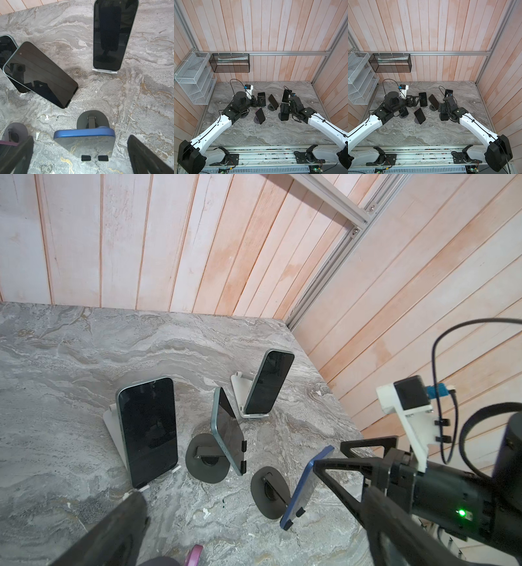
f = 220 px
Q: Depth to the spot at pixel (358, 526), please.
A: Approximately 468 mm
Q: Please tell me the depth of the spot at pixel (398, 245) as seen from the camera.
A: Approximately 628 mm
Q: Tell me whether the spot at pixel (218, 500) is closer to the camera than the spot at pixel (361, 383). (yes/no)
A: Yes
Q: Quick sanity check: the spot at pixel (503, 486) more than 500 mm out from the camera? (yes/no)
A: No
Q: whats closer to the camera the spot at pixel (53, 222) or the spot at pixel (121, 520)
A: The spot at pixel (121, 520)
